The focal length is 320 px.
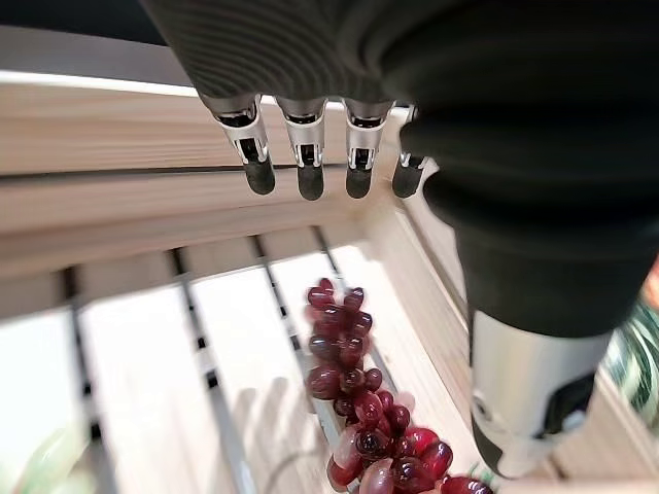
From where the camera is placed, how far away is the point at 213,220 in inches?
11.36

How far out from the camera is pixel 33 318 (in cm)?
21.5

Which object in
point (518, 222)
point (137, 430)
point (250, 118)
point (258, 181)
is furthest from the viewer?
point (137, 430)

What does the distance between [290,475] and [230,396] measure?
71 millimetres

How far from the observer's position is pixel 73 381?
0.687ft

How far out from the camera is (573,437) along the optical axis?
258 mm

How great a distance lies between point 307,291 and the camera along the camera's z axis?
1.000ft

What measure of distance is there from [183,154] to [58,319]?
5.54 inches

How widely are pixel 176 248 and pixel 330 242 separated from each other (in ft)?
0.479

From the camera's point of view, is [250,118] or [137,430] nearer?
[250,118]

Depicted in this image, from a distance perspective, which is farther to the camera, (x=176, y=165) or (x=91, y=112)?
(x=176, y=165)

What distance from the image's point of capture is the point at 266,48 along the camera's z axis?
62 mm

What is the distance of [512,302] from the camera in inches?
2.37

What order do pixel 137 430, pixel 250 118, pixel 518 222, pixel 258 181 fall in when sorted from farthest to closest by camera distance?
pixel 137 430
pixel 258 181
pixel 250 118
pixel 518 222

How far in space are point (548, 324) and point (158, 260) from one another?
276 mm

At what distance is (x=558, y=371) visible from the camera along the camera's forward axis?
6.3cm

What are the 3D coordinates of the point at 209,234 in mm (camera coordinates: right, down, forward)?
(-112, -29, 289)

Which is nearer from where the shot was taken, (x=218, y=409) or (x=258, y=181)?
(x=258, y=181)

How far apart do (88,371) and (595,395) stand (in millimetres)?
361

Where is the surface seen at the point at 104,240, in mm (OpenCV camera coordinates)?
(-175, -20, 247)

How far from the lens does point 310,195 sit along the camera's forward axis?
0.555 ft

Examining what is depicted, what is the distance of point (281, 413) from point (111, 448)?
0.109m

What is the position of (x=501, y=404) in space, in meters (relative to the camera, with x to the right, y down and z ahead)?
(0.037, 0.030, 0.071)
